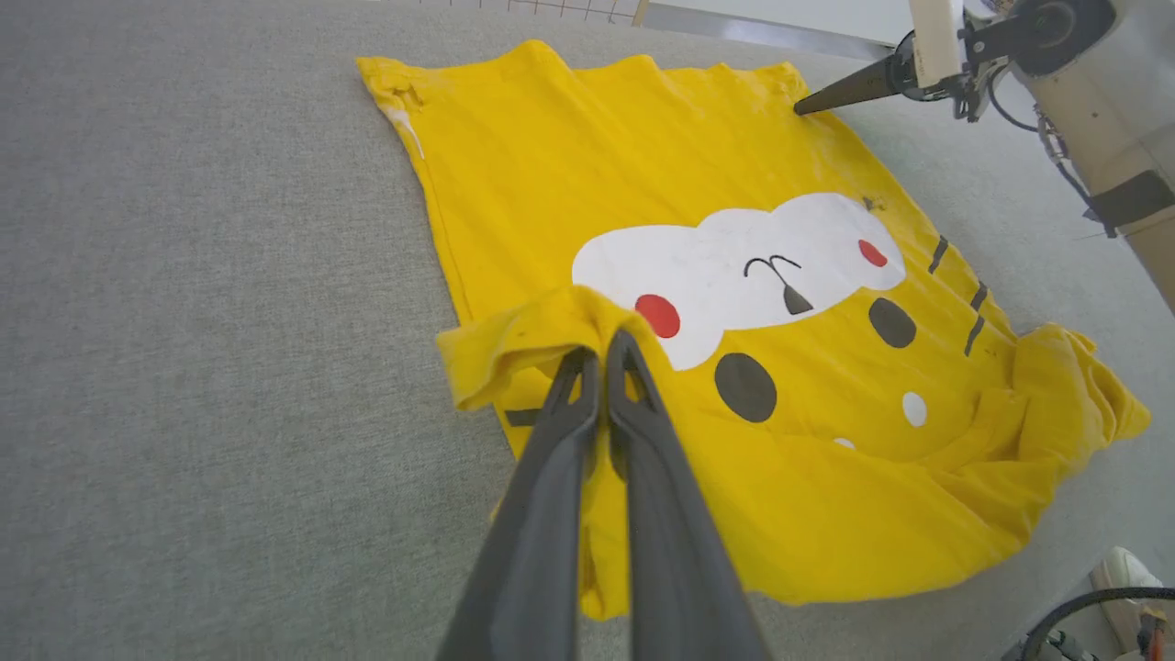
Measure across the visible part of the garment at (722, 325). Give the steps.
Actual size ≈ 37.4 cm
Opposite edges: (442, 68), (985, 567)
Size in the image = √((985 - 442)² + (567 - 68)²) = 737 px
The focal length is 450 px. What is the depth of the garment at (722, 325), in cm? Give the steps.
Depth = focal length × actual size / size in the image = 450 × 37.4 / 737 = 22.8 cm
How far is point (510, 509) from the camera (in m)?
0.062
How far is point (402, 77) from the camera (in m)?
0.241
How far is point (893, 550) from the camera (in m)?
0.187
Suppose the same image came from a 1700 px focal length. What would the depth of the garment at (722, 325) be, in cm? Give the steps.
Depth = focal length × actual size / size in the image = 1700 × 37.4 / 737 = 86.3 cm
